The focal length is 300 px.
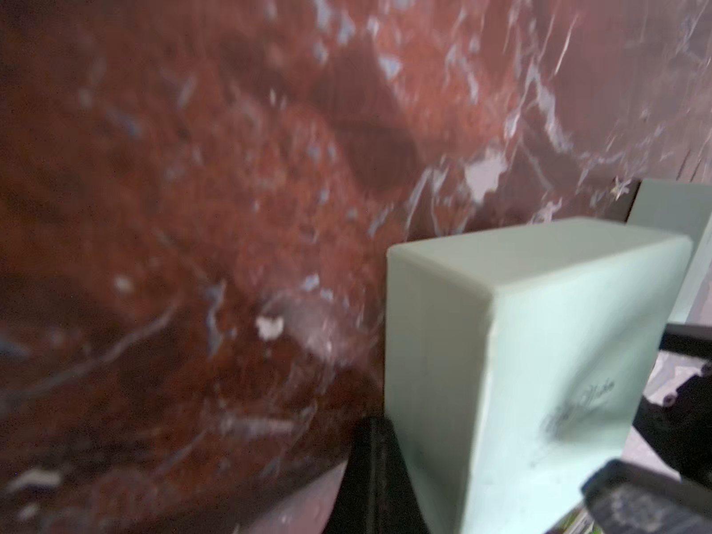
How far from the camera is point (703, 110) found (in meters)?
0.219

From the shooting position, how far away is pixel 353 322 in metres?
0.082

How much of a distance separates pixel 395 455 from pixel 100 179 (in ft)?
0.266

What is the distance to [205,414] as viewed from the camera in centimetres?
6.6

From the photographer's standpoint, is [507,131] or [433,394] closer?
[433,394]

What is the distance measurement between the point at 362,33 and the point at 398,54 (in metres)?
0.010

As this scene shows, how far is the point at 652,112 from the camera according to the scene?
0.160 metres

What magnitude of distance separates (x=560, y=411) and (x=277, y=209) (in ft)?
0.285

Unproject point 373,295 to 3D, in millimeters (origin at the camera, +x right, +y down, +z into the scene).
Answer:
(5, 7, 83)

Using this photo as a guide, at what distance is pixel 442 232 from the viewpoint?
9.1 cm

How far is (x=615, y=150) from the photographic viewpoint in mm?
146

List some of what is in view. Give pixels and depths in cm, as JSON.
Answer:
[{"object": "box", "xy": [527, 347], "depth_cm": 6.1}]

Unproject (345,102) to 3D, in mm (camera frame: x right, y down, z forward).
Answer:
(-2, -33, 64)

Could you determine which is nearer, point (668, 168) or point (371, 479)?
point (371, 479)

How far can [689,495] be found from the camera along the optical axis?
59 mm

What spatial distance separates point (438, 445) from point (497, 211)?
74mm

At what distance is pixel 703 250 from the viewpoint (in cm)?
17.2

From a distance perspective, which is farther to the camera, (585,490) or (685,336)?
(685,336)
